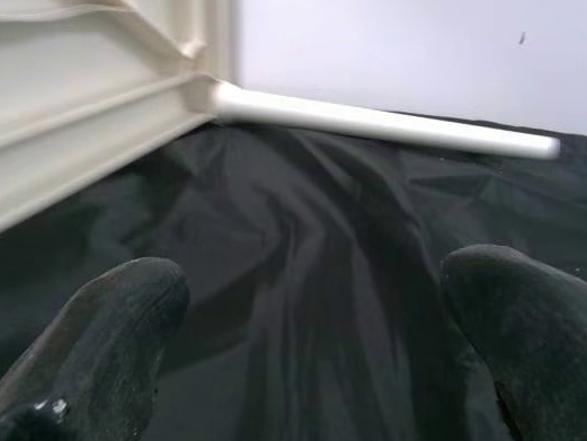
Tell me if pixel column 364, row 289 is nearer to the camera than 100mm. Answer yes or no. No
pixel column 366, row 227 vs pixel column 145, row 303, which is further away Pixel column 366, row 227
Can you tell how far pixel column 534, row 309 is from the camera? 75mm
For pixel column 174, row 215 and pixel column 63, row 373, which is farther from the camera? Pixel column 174, row 215
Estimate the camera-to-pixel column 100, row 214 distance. 328mm
